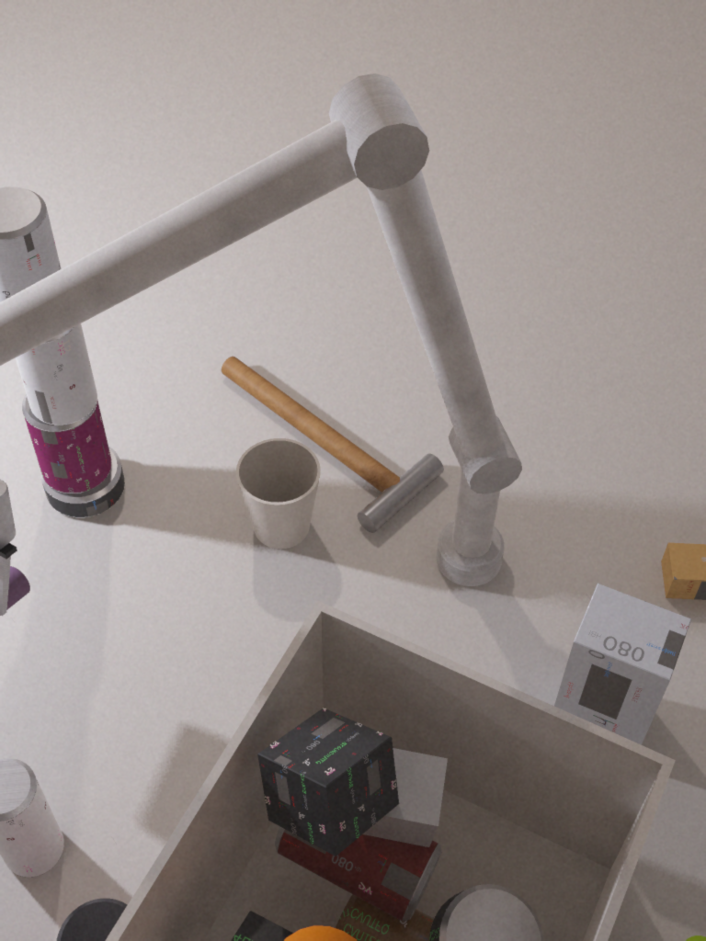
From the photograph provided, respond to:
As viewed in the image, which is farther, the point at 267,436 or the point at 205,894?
the point at 267,436

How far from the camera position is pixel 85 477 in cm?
126.1

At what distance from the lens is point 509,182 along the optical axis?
1.66 meters

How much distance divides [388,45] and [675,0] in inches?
18.67

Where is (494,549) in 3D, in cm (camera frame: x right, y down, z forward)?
(14.3, 8.0, 124.3)

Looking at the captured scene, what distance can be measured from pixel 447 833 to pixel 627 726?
187 millimetres

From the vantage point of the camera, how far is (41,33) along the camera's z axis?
6.101ft

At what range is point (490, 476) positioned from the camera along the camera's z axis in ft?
3.66

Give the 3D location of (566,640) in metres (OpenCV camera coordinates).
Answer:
(0.213, 0.170, 1.218)

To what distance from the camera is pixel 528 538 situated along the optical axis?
1.29 metres

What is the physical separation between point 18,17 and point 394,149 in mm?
1318

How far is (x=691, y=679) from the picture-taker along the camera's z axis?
1.19 meters

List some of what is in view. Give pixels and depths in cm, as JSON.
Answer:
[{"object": "cube", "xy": [414, 799], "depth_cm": 92.5}, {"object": "cup", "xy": [278, 482], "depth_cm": 129.2}]

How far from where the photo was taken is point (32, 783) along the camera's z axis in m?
0.98

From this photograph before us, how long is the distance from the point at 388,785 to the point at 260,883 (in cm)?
22.7

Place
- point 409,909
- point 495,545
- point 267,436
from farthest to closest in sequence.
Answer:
point 267,436 → point 495,545 → point 409,909

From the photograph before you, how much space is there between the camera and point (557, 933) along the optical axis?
3.411ft

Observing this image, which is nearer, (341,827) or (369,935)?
(341,827)
